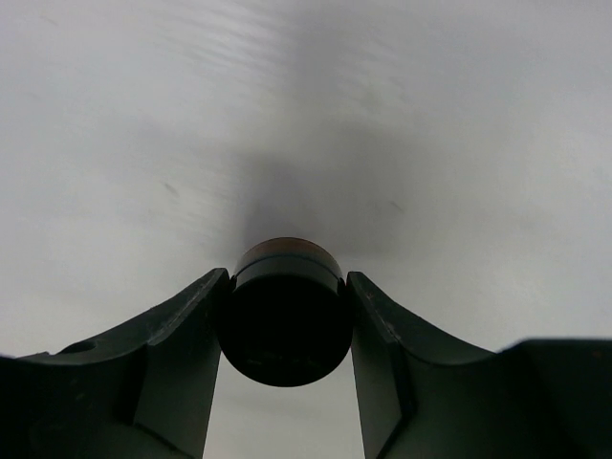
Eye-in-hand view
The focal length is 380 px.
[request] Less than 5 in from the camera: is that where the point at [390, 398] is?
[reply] yep
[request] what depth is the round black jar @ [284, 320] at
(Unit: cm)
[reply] 11
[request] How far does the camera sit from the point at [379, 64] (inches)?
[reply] 5
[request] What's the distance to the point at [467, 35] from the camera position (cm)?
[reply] 13
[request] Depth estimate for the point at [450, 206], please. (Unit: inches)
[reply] 6
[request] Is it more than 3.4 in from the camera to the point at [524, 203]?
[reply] yep
